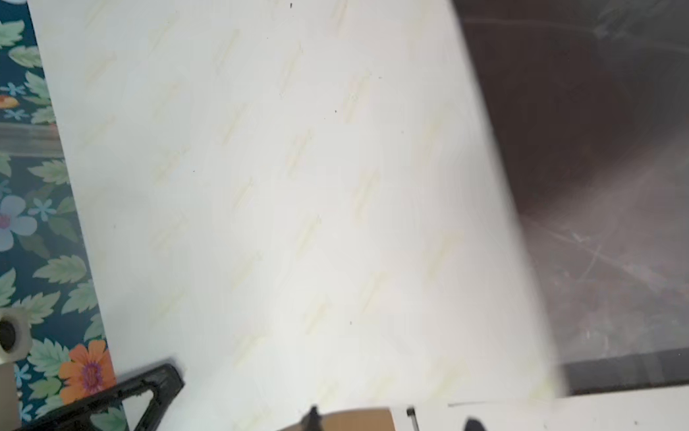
From where this photo was taken, how far away is pixel (158, 99)? Measure in centimetres. Format: JSON
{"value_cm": 28.1}

Need depth of pixel (174, 162) from the camera. Measure in centimetres. Format: JSON
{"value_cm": 27.8}

How far back from the lens is pixel (596, 312)? Measure in centimetres. Format: JSON
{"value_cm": 20.6}

